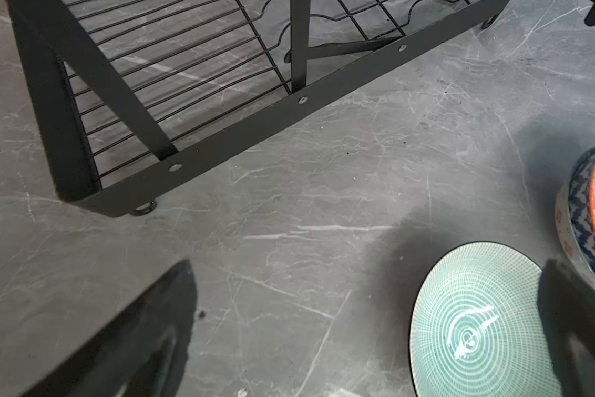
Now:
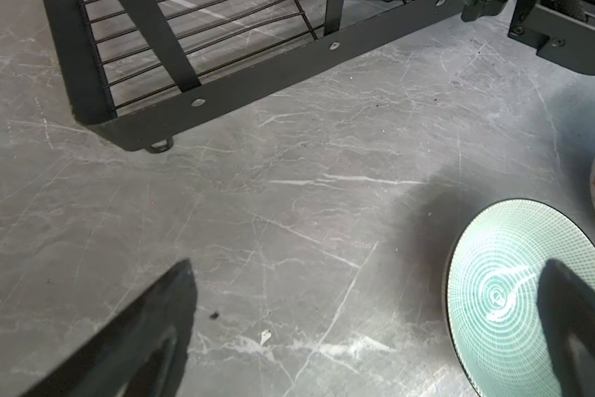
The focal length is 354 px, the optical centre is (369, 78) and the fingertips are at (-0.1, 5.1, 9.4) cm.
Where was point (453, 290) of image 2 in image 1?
[422, 336]
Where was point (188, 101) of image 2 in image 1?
[166, 168]
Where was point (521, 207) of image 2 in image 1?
[482, 249]
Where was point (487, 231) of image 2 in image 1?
[454, 274]
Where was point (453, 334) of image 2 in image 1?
[417, 383]
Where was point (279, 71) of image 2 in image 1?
[252, 129]
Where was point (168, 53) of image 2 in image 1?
[140, 125]
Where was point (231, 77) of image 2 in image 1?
[206, 140]
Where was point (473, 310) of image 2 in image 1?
[444, 354]
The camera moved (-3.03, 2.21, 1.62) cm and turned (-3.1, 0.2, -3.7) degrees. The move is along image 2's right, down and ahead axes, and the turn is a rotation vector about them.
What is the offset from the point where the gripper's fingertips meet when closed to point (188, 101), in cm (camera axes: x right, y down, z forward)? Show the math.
Match in image 1: (166, 168)
Lens distortion: small, but non-square pixels can throw off triangulation
Estimated depth ≈ 21.9 cm
Right of the camera = (x - centre x) * depth / focal length = (188 - 369) * 21.9 / 354 = -11.2 cm
Down from the camera = (y - centre y) * depth / focal length = (101 - 78) * 21.9 / 354 = 1.4 cm
From the fingertips = (right, down, depth) - fingertips = (-11.2, 1.4, 21.9) - (-0.1, 5.1, 9.4) = (-11.1, -3.7, 12.5) cm
Would closing now pinch that exact spot? no
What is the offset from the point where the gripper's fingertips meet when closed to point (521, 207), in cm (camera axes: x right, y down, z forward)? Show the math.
Match in image 1: (482, 249)
Lens distortion: small
With the camera's turn undone = (482, 249) rotated by (3.1, -0.2, 3.7) degrees = (468, 232)
Parallax in x = 468 - 521 = -53 px
Pixels from centre = 468 - 369 = 99 px
Depth = (focal length * move right - pixels from centre * move ahead) / parallax = (354 * (-3.03) - 99 * 1.62) / (-53) = (-1072.62 - 160.38) / (-53) = -1233 / (-53) = 23.3 cm
Right of the camera ≈ 10.0 cm
Down from the camera ≈ 7.9 cm
From the fingertips = (right, down, depth) - fingertips = (10.0, 7.9, 23.3) - (-0.1, 5.1, 9.4) = (10.1, 2.8, 13.9) cm
Would closing now pinch that exact spot? no
